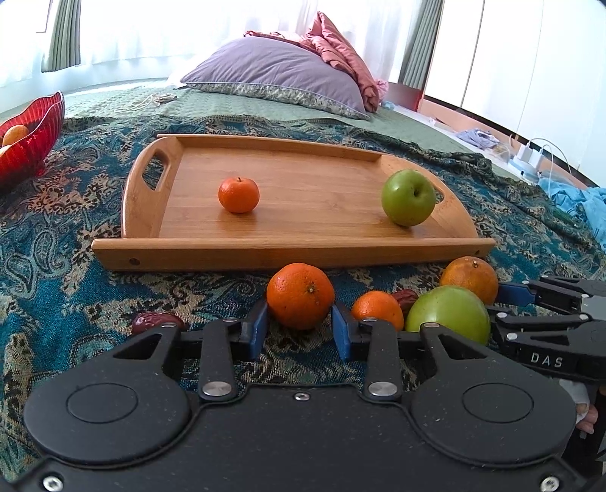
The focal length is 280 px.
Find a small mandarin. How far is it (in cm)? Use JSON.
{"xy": [239, 195], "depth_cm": 23.0}
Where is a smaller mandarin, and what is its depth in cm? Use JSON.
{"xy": [378, 309], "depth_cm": 14.8}
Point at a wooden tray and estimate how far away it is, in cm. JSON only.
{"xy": [288, 254], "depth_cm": 19.3}
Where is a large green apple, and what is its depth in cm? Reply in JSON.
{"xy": [449, 316], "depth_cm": 13.2}
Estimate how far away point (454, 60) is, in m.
1.200
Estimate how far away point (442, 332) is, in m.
0.088
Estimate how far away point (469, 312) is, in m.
0.131
